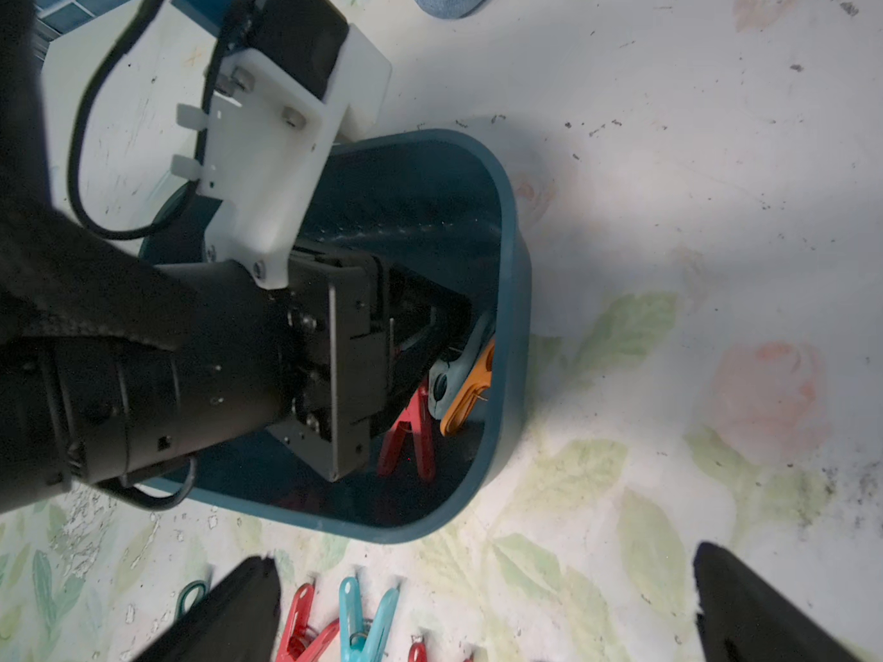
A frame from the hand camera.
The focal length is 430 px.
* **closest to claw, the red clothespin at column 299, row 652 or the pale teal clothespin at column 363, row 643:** the pale teal clothespin
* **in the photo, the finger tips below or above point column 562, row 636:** above
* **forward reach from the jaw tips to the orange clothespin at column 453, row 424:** 12 centimetres
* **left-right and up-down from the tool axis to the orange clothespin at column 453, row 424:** left by 1 centimetre; down by 6 centimetres
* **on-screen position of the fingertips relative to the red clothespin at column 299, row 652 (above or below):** above
